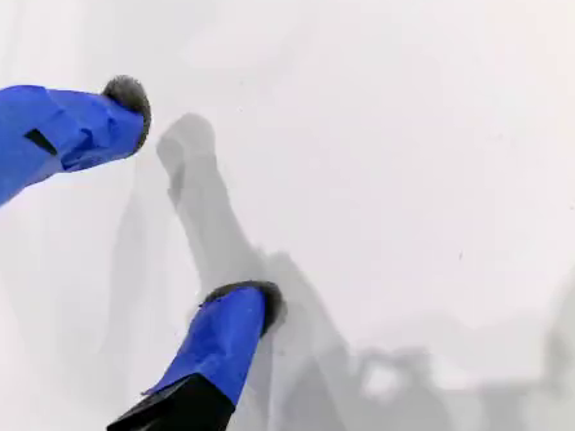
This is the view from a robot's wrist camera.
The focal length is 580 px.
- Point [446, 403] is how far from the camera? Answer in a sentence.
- It's 13.6 centimeters away.
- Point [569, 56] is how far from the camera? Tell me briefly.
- Close to 11.6 centimeters.
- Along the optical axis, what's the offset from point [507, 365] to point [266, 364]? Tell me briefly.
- About 3.8 centimeters.
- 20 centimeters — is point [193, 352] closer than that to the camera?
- yes
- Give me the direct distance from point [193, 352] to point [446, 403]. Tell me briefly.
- About 6.3 centimeters, straight-line.
